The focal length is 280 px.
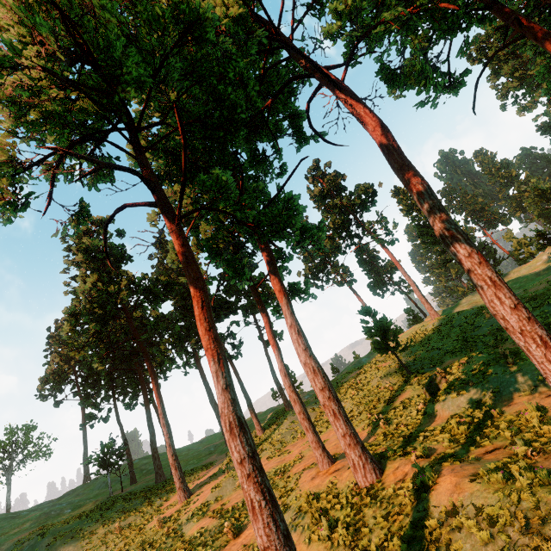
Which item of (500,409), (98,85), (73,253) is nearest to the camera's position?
(98,85)

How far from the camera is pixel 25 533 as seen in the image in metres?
25.1

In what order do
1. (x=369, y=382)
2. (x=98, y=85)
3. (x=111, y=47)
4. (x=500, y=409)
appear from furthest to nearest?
(x=369, y=382)
(x=500, y=409)
(x=98, y=85)
(x=111, y=47)

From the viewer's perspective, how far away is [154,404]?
3588cm

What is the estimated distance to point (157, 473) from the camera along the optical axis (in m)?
31.0

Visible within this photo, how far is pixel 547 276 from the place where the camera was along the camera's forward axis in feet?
98.4

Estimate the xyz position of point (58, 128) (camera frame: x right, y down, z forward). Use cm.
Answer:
(-591, -401, 752)

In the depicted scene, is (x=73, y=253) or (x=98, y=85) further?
(x=73, y=253)

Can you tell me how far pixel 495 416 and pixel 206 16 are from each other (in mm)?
15929

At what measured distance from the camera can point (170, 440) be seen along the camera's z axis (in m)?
24.0

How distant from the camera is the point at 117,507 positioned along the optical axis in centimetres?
2517

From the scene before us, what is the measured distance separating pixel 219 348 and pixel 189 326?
27.2m

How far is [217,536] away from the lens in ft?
45.4

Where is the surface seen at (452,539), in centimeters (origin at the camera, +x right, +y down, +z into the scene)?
(387, 577, 602)

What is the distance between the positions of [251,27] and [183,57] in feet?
9.96

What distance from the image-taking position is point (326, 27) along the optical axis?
360 inches

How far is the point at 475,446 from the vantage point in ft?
29.5

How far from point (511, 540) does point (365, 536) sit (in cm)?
434

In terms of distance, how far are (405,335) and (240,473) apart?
3668 centimetres

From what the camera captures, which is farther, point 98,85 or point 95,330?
point 95,330

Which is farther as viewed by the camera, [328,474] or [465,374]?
[465,374]

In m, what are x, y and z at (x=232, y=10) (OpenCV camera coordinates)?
(-1.48, -9.02, 9.38)

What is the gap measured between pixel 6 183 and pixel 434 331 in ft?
114
